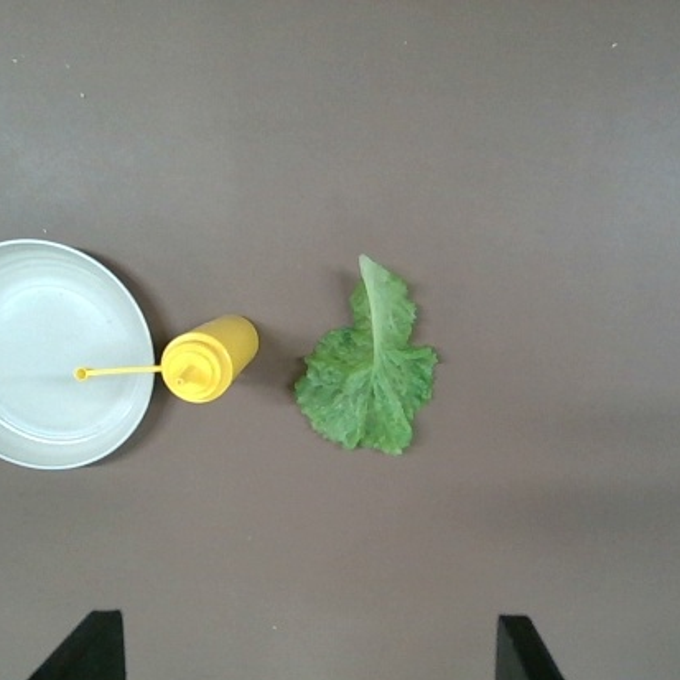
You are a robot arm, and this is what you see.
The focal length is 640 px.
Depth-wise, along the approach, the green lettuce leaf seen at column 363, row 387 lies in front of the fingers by 0.39 m.
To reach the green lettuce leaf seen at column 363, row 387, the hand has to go right.
